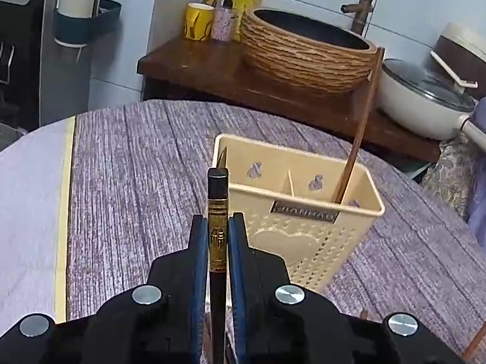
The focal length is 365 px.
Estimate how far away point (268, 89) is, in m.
0.861
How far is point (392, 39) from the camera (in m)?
1.124
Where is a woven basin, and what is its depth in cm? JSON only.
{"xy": [306, 55], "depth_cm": 80.3}
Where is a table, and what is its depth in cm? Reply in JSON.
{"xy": [134, 168], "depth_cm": 49.1}
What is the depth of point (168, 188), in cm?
47.0
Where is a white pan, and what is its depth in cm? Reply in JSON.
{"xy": [425, 97], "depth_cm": 74.4}
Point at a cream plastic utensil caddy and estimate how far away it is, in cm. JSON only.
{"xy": [312, 227], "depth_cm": 27.2}
